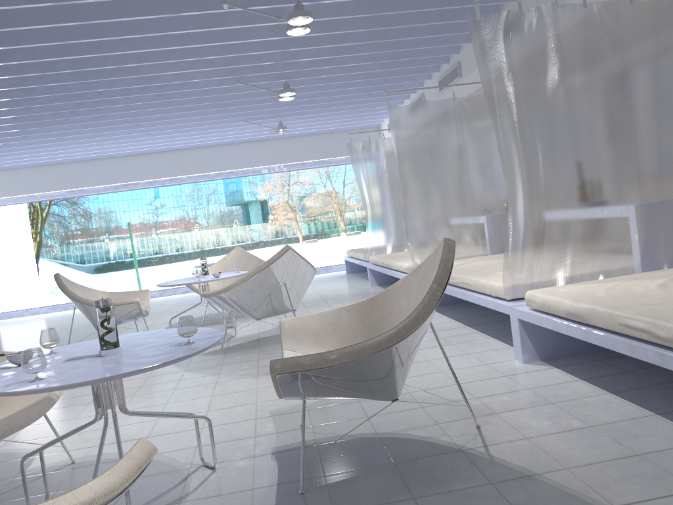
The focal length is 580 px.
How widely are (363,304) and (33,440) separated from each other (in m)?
1.79

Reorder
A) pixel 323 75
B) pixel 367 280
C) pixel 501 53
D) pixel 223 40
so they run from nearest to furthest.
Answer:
pixel 501 53
pixel 223 40
pixel 323 75
pixel 367 280

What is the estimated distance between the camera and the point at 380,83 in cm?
707

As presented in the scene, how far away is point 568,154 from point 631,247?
2.02 feet

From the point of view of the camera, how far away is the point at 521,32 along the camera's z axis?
3099 millimetres

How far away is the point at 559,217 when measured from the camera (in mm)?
3154

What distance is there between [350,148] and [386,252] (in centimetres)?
141

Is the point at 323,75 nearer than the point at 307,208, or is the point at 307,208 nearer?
the point at 323,75

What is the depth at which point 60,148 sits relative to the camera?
8.63 m

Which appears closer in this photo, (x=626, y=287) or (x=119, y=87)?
(x=626, y=287)

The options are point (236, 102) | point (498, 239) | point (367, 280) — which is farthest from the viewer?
point (367, 280)

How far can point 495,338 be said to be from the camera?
3.73 metres

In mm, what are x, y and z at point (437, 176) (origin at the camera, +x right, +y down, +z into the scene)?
(921, -693, 5322)

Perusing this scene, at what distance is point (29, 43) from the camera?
14.0 ft

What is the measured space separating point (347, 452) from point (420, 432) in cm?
31

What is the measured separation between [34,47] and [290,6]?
2048mm

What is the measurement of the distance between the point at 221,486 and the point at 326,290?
5695 mm

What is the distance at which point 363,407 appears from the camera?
107 inches

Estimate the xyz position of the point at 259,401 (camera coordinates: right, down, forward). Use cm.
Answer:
(-40, 78, 304)

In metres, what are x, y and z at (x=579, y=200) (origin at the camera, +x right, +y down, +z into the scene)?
(1.30, -0.28, 3.13)

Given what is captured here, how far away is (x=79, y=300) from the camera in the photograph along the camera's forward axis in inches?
191

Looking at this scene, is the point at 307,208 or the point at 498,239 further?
the point at 307,208

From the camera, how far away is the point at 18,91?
558cm
